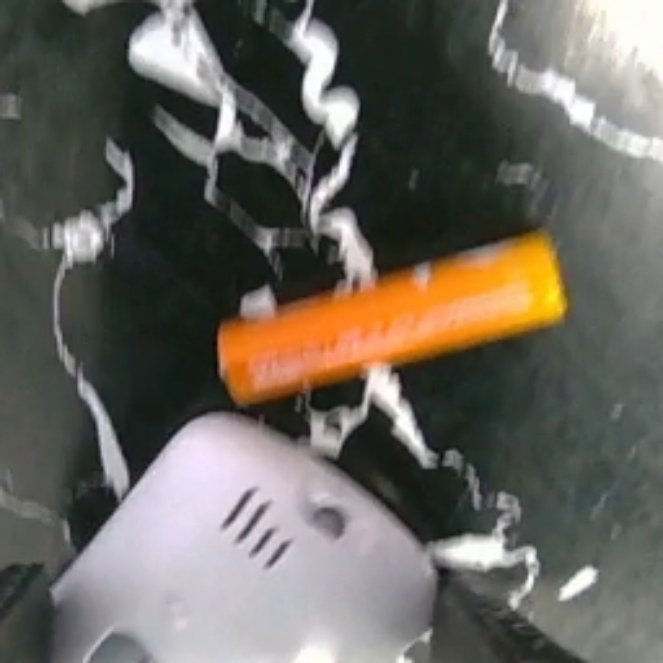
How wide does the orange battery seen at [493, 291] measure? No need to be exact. Approximately 1 cm.
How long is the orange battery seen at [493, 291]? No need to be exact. That's around 4 cm.
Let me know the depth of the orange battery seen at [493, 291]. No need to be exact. 12 cm or so.
